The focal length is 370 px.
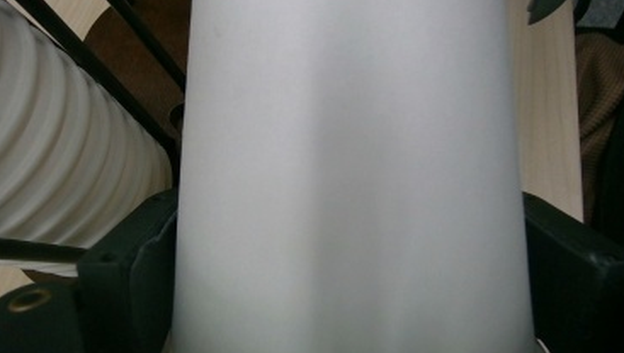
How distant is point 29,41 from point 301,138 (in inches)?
4.37

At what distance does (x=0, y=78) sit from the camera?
0.10 meters

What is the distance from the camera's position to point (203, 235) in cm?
6.3

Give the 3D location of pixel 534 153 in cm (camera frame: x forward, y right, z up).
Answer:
(18.9, 11.3, 1.2)

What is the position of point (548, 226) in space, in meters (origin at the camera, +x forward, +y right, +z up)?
(0.067, 0.042, -0.009)

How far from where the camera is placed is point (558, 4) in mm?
99

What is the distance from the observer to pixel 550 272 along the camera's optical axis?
0.212 ft

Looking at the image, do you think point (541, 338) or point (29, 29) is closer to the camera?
point (541, 338)

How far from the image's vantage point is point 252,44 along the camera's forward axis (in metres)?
0.06

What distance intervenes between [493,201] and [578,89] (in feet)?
0.83

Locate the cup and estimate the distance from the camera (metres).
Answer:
(351, 106), 0.057 metres

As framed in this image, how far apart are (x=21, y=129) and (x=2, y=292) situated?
0.14 meters

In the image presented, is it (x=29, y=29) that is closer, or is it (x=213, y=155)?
(x=213, y=155)

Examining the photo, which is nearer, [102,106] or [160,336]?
[160,336]

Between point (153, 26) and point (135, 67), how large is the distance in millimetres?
33

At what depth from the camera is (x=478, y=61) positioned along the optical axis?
64 millimetres

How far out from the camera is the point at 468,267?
57mm

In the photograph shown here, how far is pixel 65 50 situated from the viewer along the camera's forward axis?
13.4 centimetres
